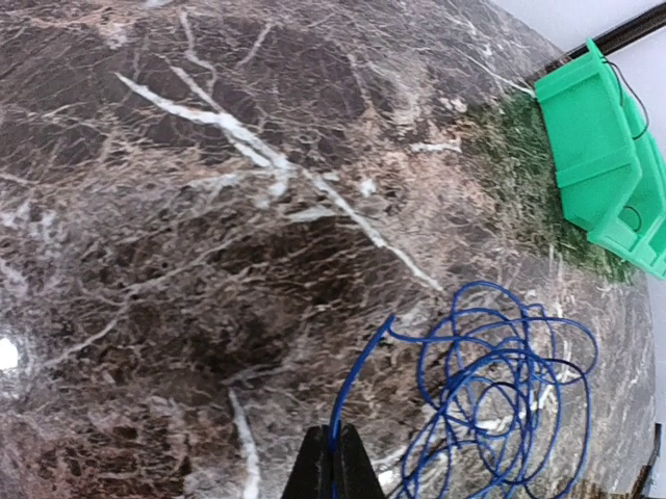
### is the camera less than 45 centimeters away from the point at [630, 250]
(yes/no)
Yes

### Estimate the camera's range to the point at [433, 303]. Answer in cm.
About 15.9 centimeters

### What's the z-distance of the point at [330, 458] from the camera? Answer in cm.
About 8.0 centimeters

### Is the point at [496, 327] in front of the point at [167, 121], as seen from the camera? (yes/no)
No

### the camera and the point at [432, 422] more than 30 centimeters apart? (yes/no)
No

